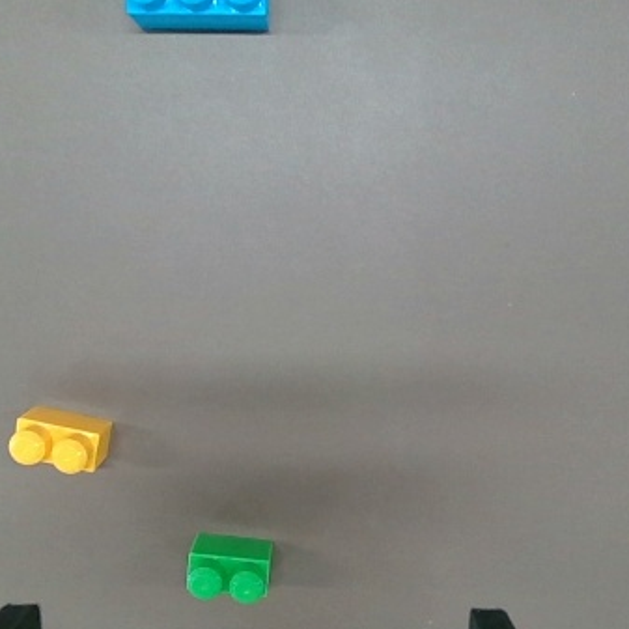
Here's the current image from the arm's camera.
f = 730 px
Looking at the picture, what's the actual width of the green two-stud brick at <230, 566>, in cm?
6.1 centimeters

